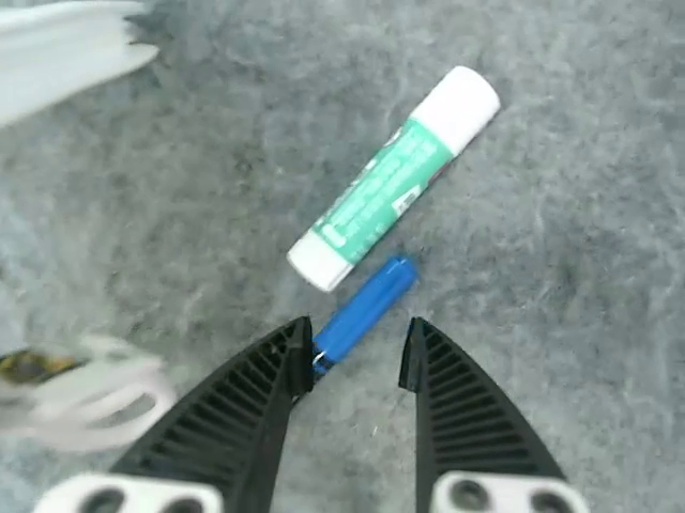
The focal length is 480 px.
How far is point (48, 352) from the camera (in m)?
0.185
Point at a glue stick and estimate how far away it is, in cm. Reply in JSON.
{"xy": [396, 182], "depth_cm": 14.7}
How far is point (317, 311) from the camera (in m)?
0.168
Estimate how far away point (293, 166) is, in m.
0.172
